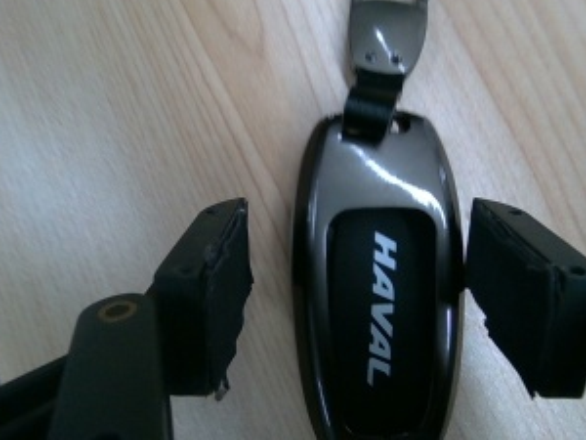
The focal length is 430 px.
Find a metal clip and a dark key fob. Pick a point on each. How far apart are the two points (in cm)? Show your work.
Metal clip: at (387, 26), depth ≈ 11.0 cm
Dark key fob: at (377, 253), depth ≈ 10.4 cm
Difference across the image ≈ 5.8 cm
Depth difference = 11.0 − 10.4 = 0.6 cm
Distance = √(difference across the image² + depth difference²) = √(5.8² + 0.6²) = 5.8 cm
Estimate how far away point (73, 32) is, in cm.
11.8
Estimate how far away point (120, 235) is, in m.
0.115
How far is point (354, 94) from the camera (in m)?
0.095
